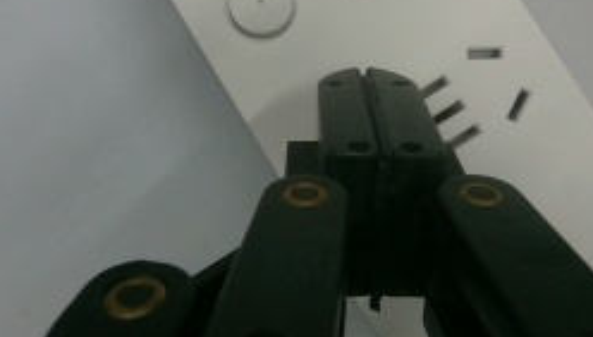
**Question:** Compare the depth of the spot at (x=144, y=192) and the spot at (x=417, y=75); which is closer to the camera?
**Answer:** spot at (x=417, y=75)

**Question:** Which of the spot at (x=577, y=135) and the spot at (x=206, y=221) is at the greater distance from the camera?
**Answer:** spot at (x=206, y=221)

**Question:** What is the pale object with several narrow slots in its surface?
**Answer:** A white power strip.

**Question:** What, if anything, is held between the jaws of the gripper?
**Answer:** Nothing; the jaws are closed.

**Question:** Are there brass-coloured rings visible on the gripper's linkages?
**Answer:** Yes, there are.

**Question:** If I'm looking through this camera, how far away is the white power strip located at (x=443, y=5) in inches? Number only.
**Answer:** 4.5

**Question:** How far is the spot at (x=417, y=75) away from the white power strip located at (x=443, y=5) in inches? Number only.
**Answer:** 0.7

